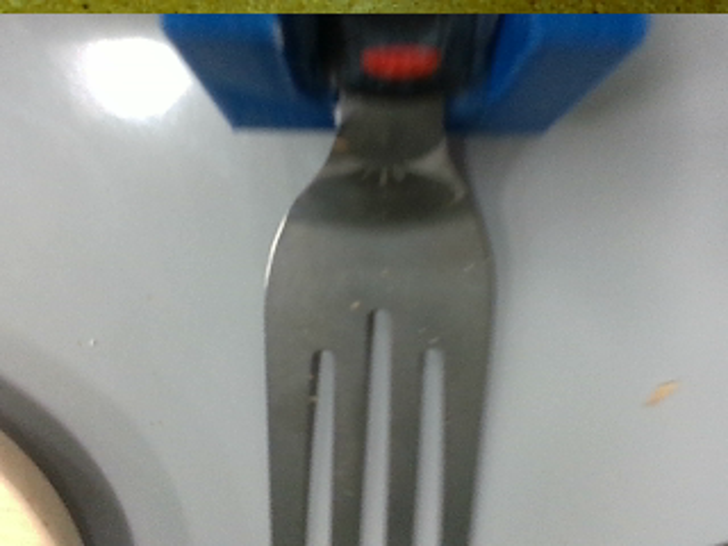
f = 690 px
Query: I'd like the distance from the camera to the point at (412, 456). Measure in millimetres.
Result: roughly 140 mm
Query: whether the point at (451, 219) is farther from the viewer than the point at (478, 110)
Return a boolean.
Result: true
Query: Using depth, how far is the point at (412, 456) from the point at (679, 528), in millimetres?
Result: roughly 61 mm
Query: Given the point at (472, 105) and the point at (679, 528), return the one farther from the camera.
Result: the point at (679, 528)
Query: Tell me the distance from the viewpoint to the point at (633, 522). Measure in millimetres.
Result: roughly 149 mm
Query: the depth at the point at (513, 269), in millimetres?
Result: roughly 130 mm
